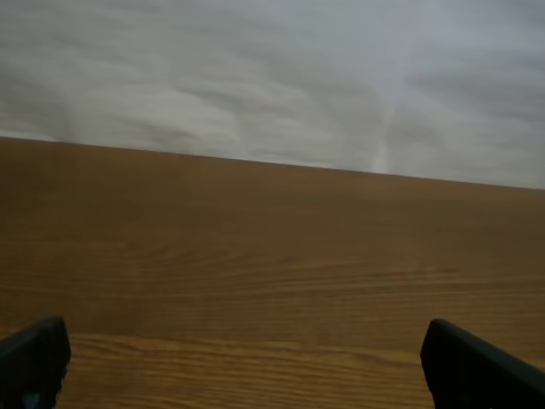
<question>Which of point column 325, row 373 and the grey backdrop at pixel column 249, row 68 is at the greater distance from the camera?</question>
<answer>The grey backdrop at pixel column 249, row 68</answer>
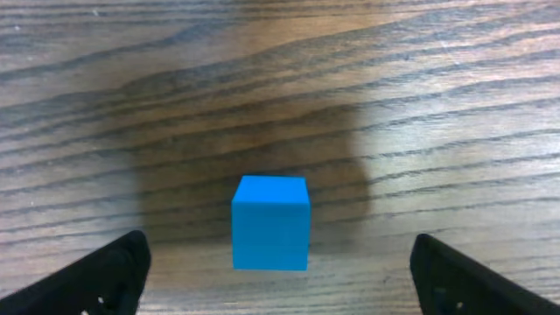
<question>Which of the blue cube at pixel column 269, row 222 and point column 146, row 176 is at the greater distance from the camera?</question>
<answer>Point column 146, row 176</answer>
